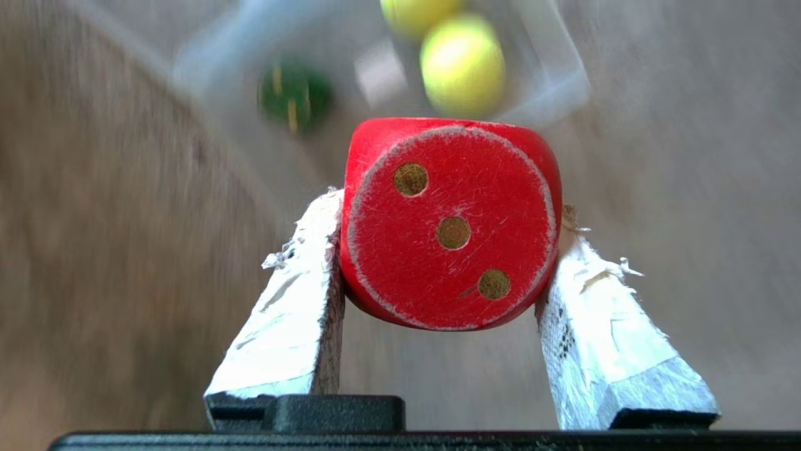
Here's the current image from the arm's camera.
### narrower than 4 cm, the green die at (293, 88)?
No

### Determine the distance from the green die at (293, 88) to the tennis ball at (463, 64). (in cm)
16.3

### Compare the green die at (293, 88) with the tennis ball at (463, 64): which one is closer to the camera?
tennis ball

